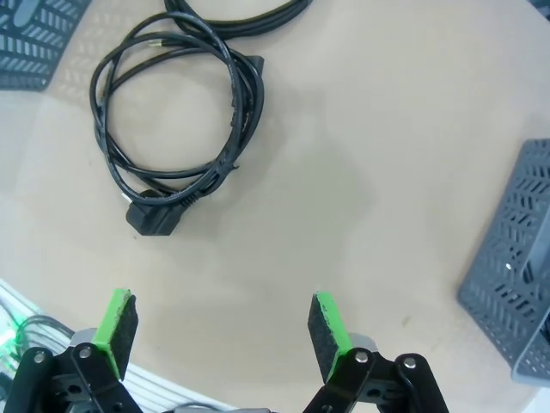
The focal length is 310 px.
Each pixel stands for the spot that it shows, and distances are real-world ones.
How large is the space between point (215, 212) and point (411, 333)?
0.777 feet

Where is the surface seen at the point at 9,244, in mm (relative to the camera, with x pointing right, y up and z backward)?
(-329, -38, -287)

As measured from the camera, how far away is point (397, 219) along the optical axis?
0.272 m

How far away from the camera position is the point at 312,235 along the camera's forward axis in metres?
0.276

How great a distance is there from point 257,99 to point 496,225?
260 mm

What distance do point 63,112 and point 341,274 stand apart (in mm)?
320

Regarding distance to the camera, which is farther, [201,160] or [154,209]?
[201,160]

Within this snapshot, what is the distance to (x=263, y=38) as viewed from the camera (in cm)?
24.2

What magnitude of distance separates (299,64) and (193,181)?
0.136 m

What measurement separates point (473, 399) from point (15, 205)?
0.643m

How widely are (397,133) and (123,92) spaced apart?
9.92 inches

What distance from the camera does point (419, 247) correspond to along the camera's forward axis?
277 mm

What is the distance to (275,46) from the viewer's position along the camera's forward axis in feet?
0.799

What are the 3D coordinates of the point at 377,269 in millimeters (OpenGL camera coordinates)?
(97, -52, -282)

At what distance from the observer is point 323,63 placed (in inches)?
9.68

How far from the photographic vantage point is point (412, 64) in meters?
0.243

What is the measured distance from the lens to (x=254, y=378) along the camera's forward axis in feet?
1.017

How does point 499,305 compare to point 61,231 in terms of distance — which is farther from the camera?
point 61,231

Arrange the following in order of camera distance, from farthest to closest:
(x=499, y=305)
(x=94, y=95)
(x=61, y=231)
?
(x=61, y=231), (x=94, y=95), (x=499, y=305)

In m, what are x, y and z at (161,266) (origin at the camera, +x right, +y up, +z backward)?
(-0.108, -0.050, -0.285)

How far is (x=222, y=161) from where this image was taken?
0.242m

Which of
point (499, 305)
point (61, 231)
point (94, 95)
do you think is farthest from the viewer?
point (61, 231)

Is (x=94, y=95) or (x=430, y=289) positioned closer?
(x=94, y=95)
